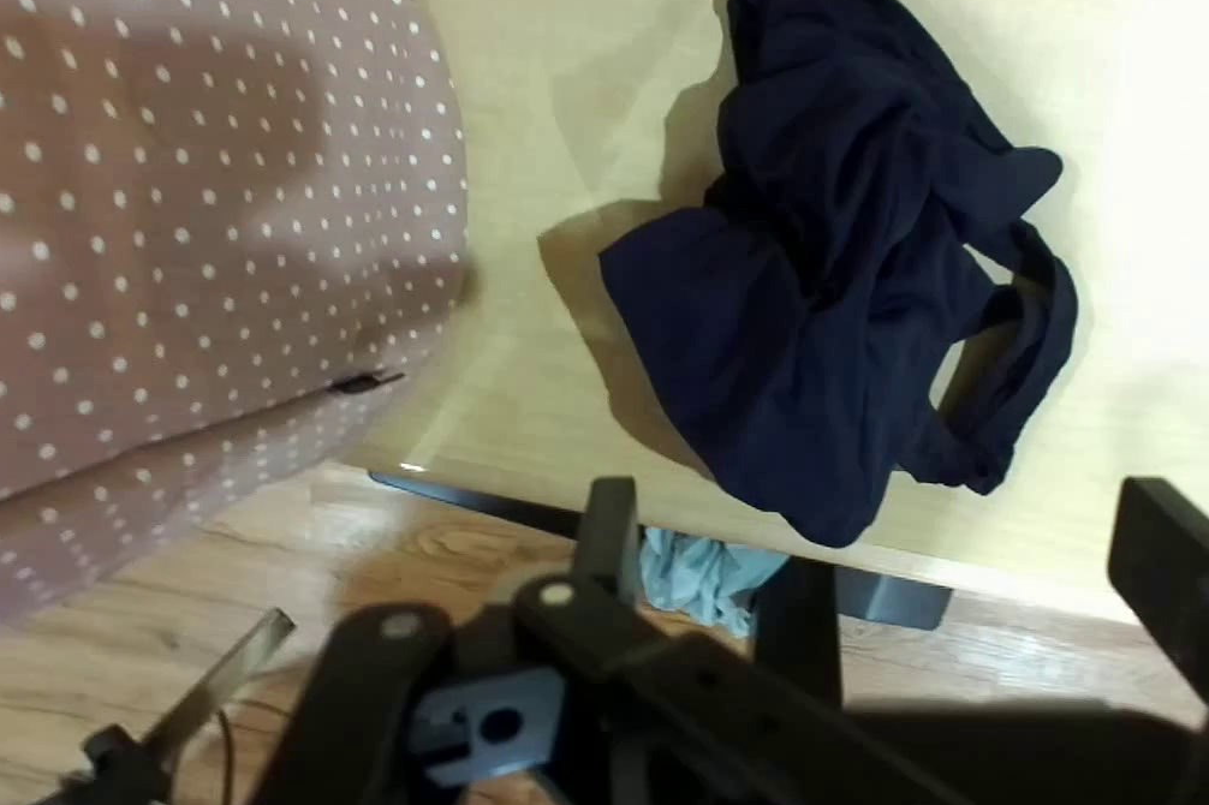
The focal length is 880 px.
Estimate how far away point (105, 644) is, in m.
1.240
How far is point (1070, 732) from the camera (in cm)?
9.3
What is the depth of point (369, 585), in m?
1.149
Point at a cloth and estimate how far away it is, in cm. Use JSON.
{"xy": [797, 290], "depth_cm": 37.7}
